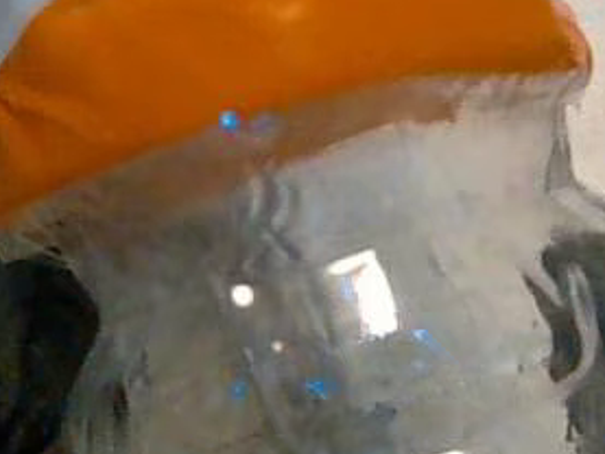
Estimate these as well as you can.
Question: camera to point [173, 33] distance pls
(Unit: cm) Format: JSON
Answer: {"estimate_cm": 5.9}

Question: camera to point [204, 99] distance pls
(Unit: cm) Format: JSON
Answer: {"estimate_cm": 5.9}

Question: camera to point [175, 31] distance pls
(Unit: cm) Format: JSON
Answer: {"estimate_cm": 5.9}

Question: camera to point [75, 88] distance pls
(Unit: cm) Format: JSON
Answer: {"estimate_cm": 6.2}

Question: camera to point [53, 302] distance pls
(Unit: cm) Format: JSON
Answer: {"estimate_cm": 7.1}

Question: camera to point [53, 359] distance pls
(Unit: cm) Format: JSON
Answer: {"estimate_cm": 7.0}

